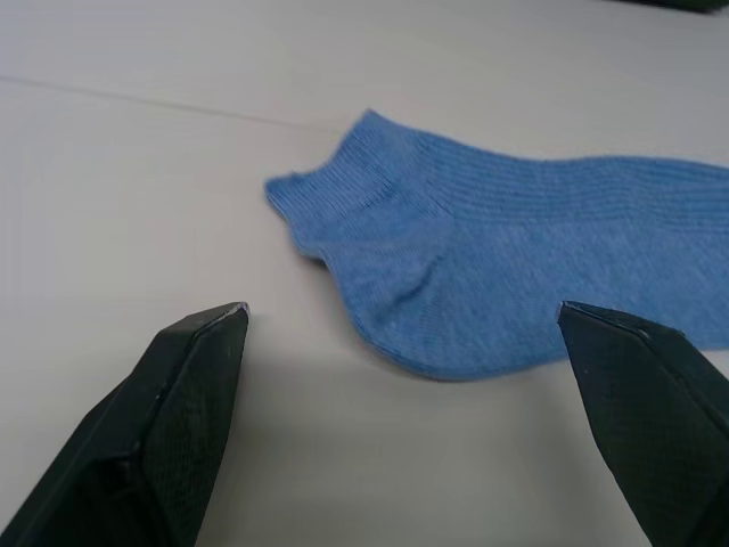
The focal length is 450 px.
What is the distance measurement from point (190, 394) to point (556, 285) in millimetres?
101

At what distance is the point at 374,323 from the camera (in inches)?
4.08

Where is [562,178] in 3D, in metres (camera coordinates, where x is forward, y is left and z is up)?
(0.155, -0.068, 0.032)

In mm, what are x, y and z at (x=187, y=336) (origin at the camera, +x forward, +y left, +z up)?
(72, 28, -11)

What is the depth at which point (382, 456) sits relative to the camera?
0.092 metres

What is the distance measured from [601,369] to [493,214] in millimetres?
68

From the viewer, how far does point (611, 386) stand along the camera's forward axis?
7.9 centimetres

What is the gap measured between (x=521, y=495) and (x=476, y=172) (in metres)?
0.099

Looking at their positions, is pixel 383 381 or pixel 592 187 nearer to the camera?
pixel 383 381

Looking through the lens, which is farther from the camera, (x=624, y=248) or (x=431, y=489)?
(x=624, y=248)

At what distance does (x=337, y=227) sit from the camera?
12.2cm

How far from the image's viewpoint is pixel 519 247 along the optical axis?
133 mm

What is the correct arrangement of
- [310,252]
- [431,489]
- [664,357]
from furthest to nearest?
1. [310,252]
2. [431,489]
3. [664,357]

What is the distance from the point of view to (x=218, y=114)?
0.518 ft

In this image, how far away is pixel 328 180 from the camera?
13.6 centimetres

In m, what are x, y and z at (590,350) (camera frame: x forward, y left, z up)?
(0.086, -0.044, -0.015)

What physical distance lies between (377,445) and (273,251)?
5.7 cm

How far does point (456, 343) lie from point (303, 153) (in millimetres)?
83

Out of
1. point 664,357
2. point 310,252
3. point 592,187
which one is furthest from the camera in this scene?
point 592,187

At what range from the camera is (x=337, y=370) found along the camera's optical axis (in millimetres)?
102

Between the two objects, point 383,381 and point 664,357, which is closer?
point 664,357

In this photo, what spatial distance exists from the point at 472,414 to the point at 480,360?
0.013 m

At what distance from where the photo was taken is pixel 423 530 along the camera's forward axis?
0.085 meters
